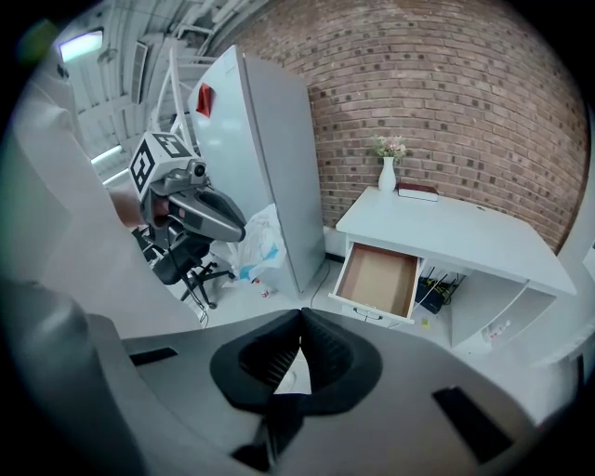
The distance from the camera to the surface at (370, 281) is 61.2 centimetres.
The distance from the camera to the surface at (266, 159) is 60.5 centimetres.
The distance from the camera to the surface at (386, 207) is 62.7 centimetres.
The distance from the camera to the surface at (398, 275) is 56.6 centimetres.
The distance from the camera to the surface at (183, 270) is 100.1 centimetres.
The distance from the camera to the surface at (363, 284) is 61.8 centimetres.
